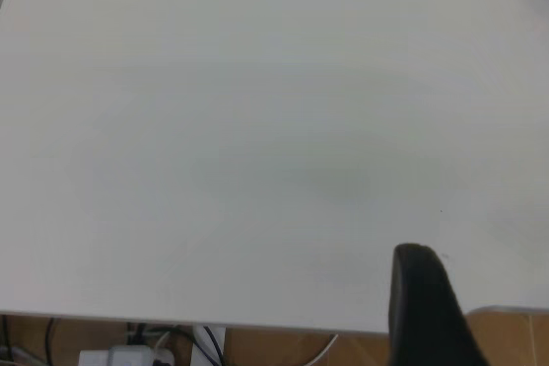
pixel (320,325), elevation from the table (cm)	0.0
